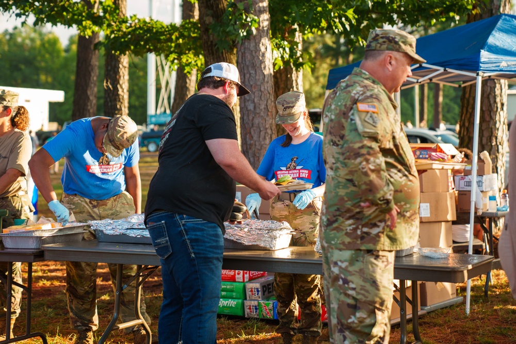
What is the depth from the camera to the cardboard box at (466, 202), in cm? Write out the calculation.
Edge pixels: (457, 201), (488, 201)
True size across the line of sight ≈ 31.8 cm
Size in the image = 488 - 457 = 31 px
Focal length ≈ 580 px
Distance = focal length · true size / size in the image = 580 · 31.8 / 31 = 595.0 cm
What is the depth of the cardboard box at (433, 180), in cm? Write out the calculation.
Edge pixels: (418, 176), (451, 176)
True size across the line of sight ≈ 30.0 cm
Size in the image = 451 - 418 = 33 px
Distance = focal length · true size / size in the image = 580 · 30.0 / 33 = 527.3 cm
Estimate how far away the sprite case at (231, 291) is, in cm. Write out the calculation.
Edge pixels: (220, 290), (245, 290)
True size across the line of sight ≈ 22.4 cm
Size in the image = 245 - 220 = 25 px
Distance = focal length · true size / size in the image = 580 · 22.4 / 25 = 519.7 cm
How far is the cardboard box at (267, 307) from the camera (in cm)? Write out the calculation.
Edge pixels: (273, 296), (273, 319)
True size across the line of sight ≈ 20.4 cm
Size in the image = 319 - 296 = 23 px
Distance = focal length · true size / size in the image = 580 · 20.4 / 23 = 514.4 cm
